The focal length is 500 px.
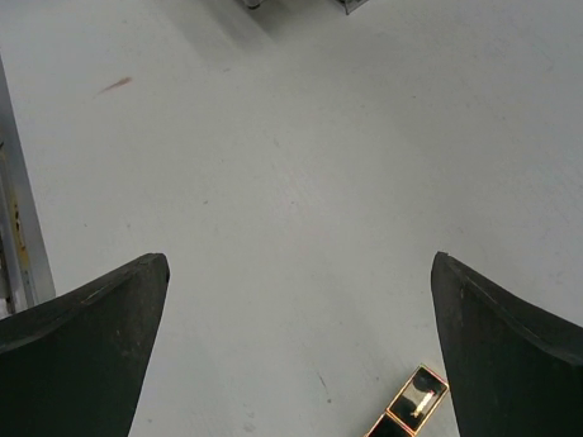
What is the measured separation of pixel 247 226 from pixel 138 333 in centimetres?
26.7

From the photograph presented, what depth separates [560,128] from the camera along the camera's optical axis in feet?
1.290

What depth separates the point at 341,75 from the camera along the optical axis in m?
0.454

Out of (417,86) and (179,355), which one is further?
(417,86)

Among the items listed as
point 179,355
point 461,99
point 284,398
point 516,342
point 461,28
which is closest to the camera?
point 516,342

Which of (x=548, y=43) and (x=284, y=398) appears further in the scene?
(x=548, y=43)

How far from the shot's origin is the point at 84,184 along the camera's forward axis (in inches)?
17.34

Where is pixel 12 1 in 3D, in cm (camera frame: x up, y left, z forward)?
(24.8, 31.9, 57.7)

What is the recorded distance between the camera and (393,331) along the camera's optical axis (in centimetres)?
34.1

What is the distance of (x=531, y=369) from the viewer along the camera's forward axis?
0.081 metres

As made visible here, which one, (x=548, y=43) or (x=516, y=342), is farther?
(x=548, y=43)

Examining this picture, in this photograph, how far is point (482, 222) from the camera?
0.367m

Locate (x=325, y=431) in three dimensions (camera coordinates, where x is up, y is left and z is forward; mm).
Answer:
(-137, -22, 319)

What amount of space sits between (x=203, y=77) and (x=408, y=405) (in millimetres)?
343

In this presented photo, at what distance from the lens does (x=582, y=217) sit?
35.6 cm

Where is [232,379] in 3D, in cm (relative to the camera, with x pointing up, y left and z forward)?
(-11.0, 4.0, 34.4)

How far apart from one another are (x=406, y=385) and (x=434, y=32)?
1.075ft

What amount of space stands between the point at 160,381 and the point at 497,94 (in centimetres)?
35.5

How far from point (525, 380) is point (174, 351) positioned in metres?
0.310

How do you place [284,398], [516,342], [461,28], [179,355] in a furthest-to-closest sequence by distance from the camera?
[461,28], [179,355], [284,398], [516,342]

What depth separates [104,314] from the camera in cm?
11.0

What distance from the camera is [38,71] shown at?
0.516 m

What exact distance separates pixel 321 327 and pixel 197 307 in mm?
94
